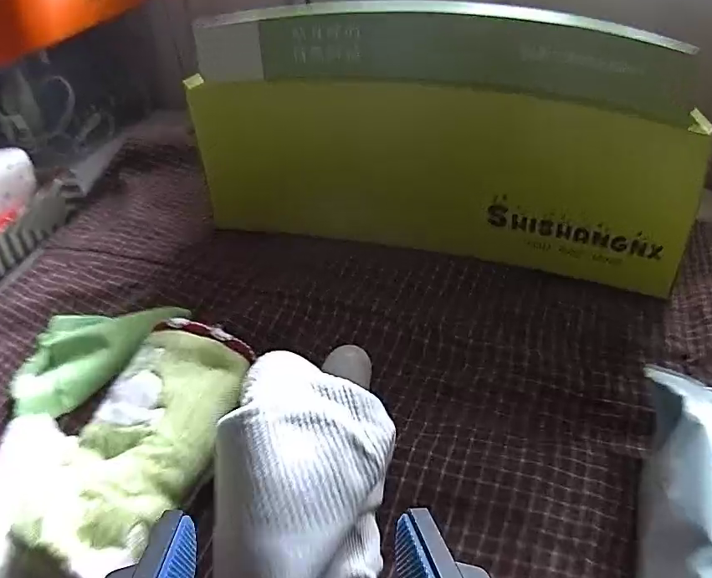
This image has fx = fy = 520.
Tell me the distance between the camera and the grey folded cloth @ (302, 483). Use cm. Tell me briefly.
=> 13.4 centimetres, roughly.
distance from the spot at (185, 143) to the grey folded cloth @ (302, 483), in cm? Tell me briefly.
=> The distance is about 34.6 centimetres.
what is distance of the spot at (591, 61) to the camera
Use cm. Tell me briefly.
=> 19.3 centimetres or so.
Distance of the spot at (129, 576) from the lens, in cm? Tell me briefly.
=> About 7.9 centimetres from the camera.
